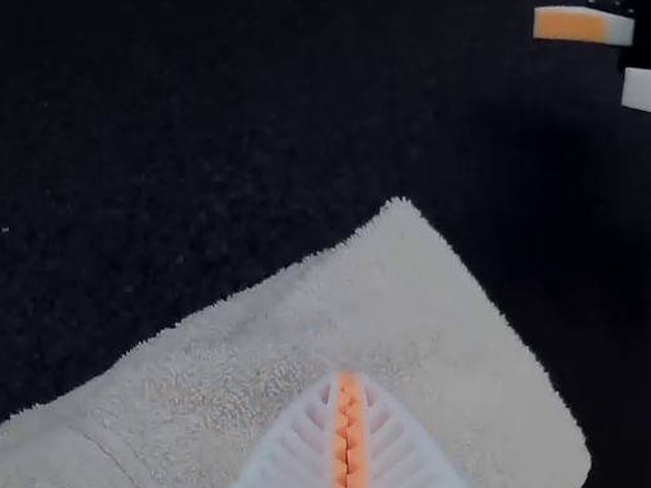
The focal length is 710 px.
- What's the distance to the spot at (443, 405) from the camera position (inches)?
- That's 8.1 in.
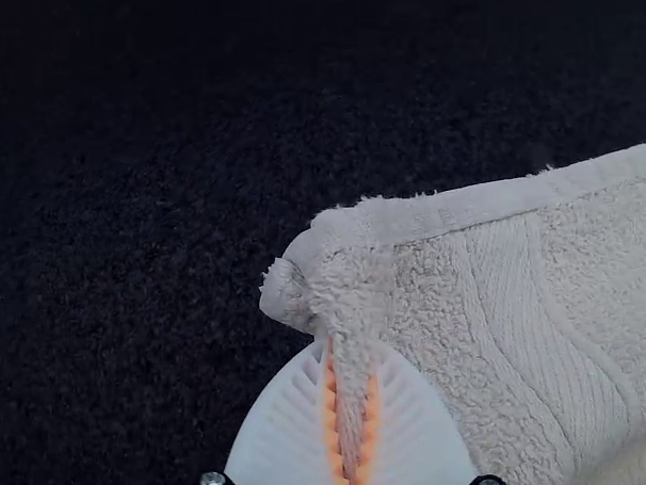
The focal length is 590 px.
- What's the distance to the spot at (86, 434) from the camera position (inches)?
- That's 6.4 in.
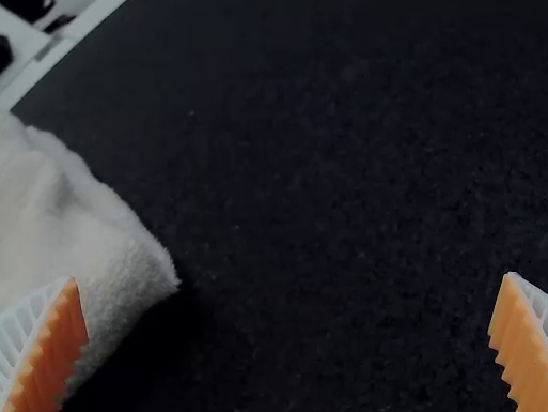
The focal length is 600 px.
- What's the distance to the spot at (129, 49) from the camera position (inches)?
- That's 18.0 in.
